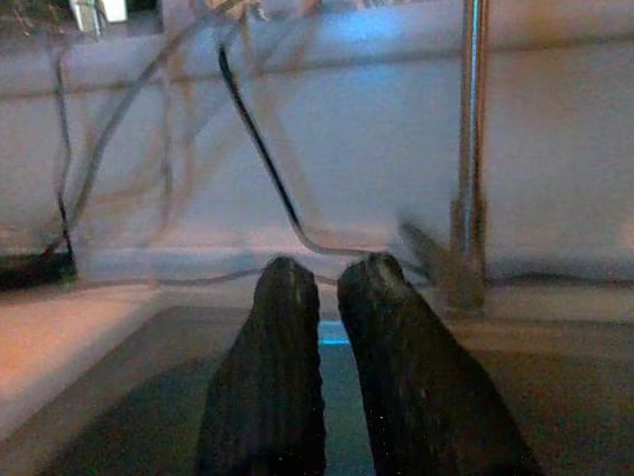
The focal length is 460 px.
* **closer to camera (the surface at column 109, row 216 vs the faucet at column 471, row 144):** the faucet at column 471, row 144
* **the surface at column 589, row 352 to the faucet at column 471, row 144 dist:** 6.4 inches
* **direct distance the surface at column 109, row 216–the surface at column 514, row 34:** 15.9 inches
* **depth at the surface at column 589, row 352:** 12.1 inches
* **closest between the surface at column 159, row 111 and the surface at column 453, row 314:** the surface at column 453, row 314
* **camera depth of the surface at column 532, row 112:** 14.1 inches
